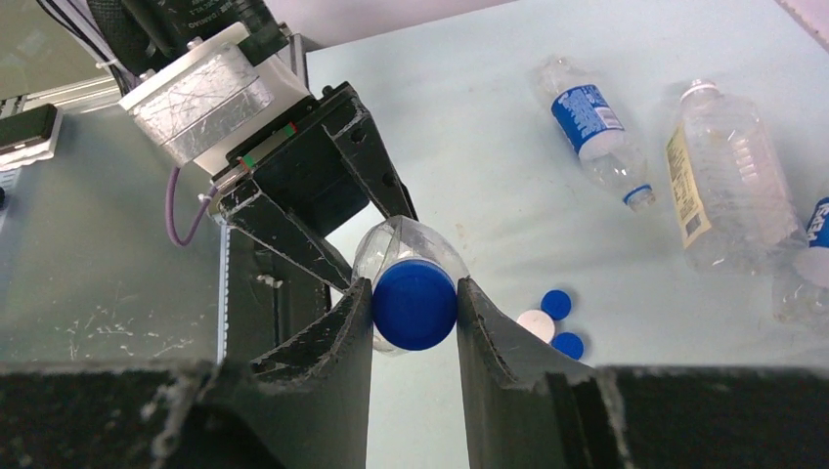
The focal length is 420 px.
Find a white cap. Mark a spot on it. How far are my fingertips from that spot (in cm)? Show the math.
Where the fingertips would meet: at (415, 285), depth ≈ 14.9 cm
White cap: at (543, 321), depth ≈ 43.2 cm
Forward = object depth − fingertip depth = 43.2 − 14.9 = 28.3 cm
Right of the fingertips ≈ 12.9 cm
Down from the fingertips ≈ 7.2 cm
Distance = √(forward² + right² + down²) = √(28.3² + 12.9² + 7.2²) = 31.9 cm
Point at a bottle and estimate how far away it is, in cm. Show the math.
Pixel: (614, 163)
Edge pixels: (574, 148), (618, 119)
Apparent size = √((618 − 574)² + (148 − 119)²) = 53 px
Real size ≈ 5.9 cm
Depth = focal length × real size / apparent size = 420 × 5.9 / 53 = 46.8 cm
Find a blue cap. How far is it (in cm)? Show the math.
Pixel: (413, 298)
Edge pixels: (414, 260), (414, 350)
Apparent size = 350 − 260 = 90 px
Real size ≈ 2.9 cm
Depth = focal length × real size / apparent size = 420 × 2.9 / 90 = 13.5 cm
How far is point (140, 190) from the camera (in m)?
0.601
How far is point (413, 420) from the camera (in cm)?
41.5
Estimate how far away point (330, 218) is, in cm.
26.0
